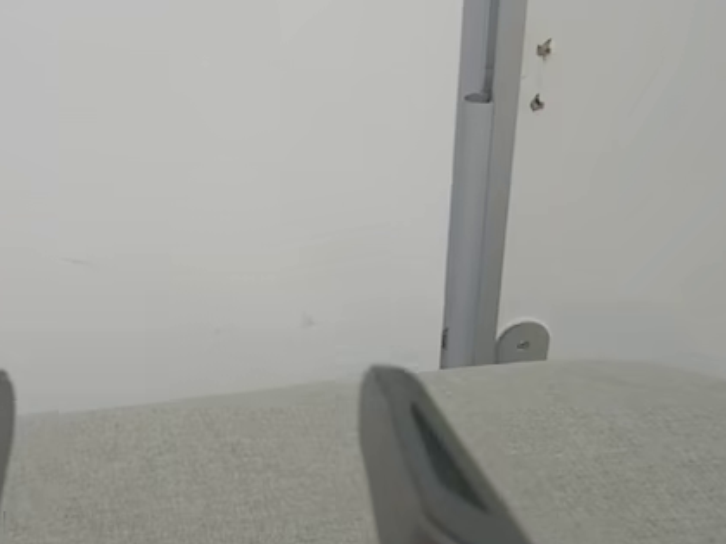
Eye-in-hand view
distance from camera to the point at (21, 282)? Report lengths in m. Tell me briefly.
The depth is 0.554 m.
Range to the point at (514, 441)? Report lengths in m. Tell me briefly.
It's roughly 0.437 m from the lens.
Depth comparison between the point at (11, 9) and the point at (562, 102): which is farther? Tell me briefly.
The point at (562, 102) is farther.
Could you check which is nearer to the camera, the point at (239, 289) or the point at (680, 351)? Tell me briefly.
The point at (239, 289) is in front.
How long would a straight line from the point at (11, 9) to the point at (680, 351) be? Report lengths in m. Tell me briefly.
Looks like 0.643 m.
